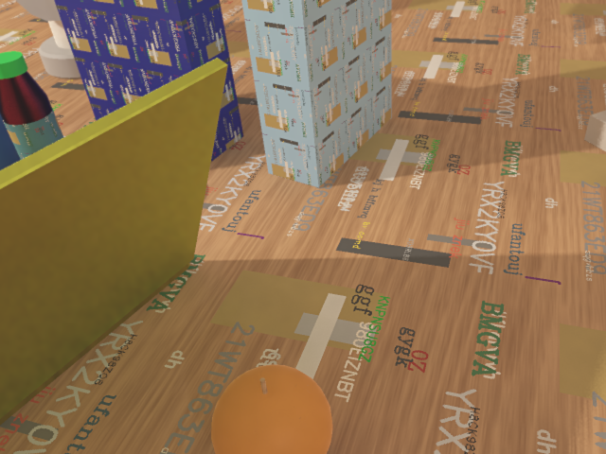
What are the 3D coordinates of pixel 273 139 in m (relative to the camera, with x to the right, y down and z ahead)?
(-0.028, -0.083, 0.547)

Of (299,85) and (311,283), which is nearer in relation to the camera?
(311,283)

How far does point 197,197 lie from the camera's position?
0.40m

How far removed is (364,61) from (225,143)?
171 mm

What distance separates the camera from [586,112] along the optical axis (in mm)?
622

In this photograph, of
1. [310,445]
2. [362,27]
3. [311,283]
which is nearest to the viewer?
[310,445]

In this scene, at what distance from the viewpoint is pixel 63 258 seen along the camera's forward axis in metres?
0.31

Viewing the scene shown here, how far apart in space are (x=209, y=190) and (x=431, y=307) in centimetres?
25.6

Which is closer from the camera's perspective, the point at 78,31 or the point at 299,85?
the point at 299,85

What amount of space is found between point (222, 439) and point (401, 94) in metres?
0.51

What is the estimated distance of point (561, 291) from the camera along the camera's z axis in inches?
16.26

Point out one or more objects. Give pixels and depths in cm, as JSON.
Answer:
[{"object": "bottle", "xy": [23, 104], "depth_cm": 52.3}]

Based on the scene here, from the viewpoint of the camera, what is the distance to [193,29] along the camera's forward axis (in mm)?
535

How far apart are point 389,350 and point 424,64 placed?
0.49 m

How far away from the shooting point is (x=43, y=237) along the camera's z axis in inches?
11.22

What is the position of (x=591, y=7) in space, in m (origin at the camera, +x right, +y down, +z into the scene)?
(0.459, -0.351, 0.889)

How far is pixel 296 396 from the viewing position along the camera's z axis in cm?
29.6

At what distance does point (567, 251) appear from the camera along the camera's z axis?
447 mm
